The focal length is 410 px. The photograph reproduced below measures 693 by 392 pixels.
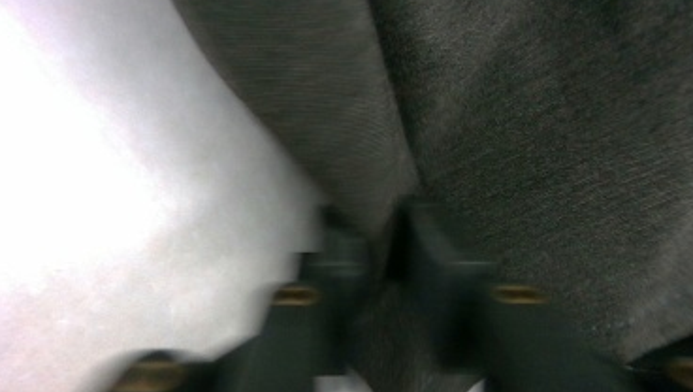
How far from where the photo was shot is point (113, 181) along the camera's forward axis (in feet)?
0.338

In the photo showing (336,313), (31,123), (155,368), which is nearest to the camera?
(155,368)

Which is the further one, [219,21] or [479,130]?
[479,130]

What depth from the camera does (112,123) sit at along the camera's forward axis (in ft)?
0.348

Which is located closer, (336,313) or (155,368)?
(155,368)

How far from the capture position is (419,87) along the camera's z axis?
10.1cm

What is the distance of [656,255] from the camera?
0.130 metres

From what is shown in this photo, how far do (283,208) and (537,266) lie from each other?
8.0cm

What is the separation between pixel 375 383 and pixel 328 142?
5.9cm

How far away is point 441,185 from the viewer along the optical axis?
0.370ft

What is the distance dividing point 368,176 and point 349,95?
0.73 inches

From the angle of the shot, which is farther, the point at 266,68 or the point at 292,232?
the point at 292,232

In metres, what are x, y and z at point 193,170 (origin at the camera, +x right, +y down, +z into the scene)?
(-0.043, -0.007, 0.113)

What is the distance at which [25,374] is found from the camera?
8.6 cm

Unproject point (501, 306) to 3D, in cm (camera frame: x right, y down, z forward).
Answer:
(2.5, 1.8, 6.6)

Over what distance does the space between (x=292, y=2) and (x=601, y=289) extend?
0.417 feet

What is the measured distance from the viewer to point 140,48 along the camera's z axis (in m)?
0.114

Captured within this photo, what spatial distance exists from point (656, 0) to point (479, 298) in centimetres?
8.7

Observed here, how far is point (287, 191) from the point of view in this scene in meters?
0.124

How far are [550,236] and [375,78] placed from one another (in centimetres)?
7.2

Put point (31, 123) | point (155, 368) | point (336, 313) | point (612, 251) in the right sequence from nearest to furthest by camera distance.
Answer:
point (155, 368)
point (336, 313)
point (31, 123)
point (612, 251)

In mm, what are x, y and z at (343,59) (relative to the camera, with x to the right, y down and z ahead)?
(-1, -29, 88)

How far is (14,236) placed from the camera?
91mm
